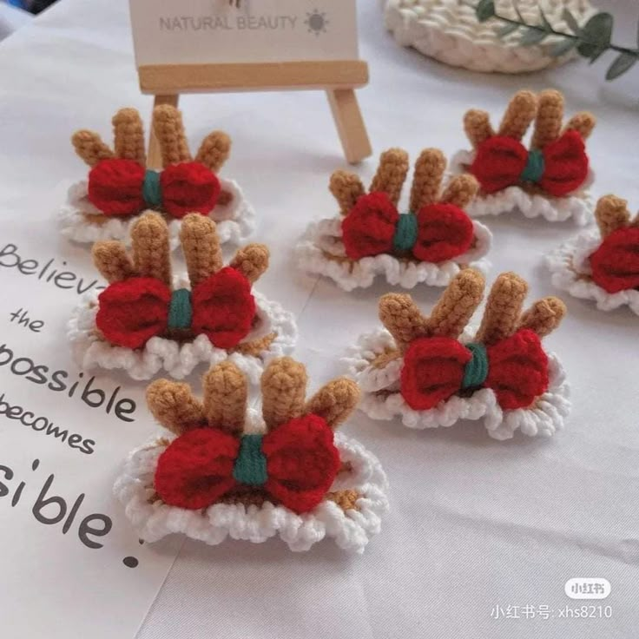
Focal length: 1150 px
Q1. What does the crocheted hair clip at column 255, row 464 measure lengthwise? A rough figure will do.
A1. 7 cm

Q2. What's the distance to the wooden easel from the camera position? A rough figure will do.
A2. 45 cm

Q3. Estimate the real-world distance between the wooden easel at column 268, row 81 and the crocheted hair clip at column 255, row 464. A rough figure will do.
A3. 18 cm

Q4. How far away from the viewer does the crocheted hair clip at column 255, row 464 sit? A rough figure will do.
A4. 33 cm

